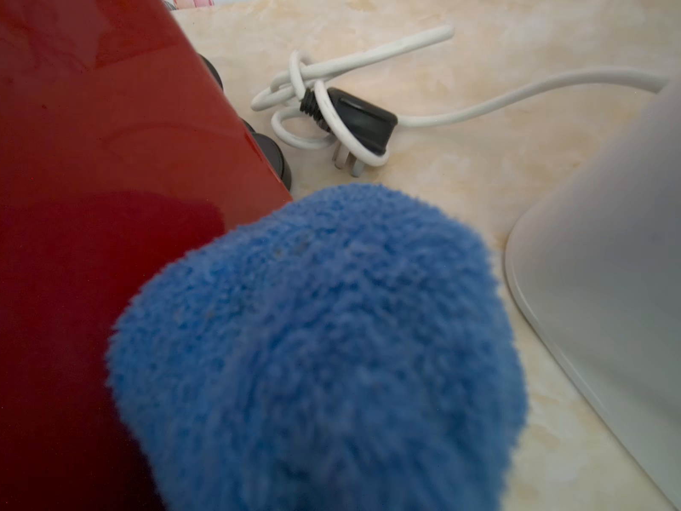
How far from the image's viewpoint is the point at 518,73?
20.4 centimetres

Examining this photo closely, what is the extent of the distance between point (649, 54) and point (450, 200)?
165mm

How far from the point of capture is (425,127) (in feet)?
0.649

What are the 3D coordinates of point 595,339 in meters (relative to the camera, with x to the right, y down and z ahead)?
(0.098, 0.030, 0.117)

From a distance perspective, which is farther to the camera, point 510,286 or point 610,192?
point 510,286

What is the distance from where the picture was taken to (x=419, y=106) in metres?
0.205

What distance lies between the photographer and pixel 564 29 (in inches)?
8.37

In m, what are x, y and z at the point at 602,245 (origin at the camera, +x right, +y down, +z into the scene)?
(0.086, -0.003, 0.100)

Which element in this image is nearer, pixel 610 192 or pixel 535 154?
pixel 610 192

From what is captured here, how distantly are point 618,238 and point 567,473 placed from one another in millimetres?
101

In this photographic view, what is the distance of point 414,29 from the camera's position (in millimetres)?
231

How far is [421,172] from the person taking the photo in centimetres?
18.6

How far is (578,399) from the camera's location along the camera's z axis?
139mm

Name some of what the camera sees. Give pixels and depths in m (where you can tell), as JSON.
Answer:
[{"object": "blue cloth", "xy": [317, 353]}, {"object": "plug", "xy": [366, 122], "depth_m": 0.154}]

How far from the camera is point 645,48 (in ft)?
0.653

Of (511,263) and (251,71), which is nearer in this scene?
(511,263)

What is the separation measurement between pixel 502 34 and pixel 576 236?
0.188m

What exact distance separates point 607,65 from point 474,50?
83mm
